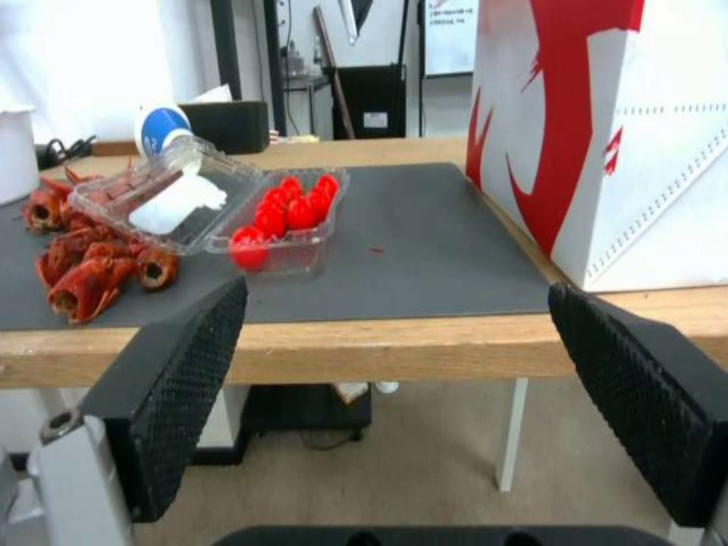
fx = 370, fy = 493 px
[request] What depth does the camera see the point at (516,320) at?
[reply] 9.6 in.
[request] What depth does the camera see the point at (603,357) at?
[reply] 3.7 in.
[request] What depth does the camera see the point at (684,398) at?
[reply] 2.8 in.
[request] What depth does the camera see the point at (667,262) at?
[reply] 10.1 in.
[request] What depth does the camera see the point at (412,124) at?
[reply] 107.4 in.
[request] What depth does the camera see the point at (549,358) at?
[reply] 9.0 in.
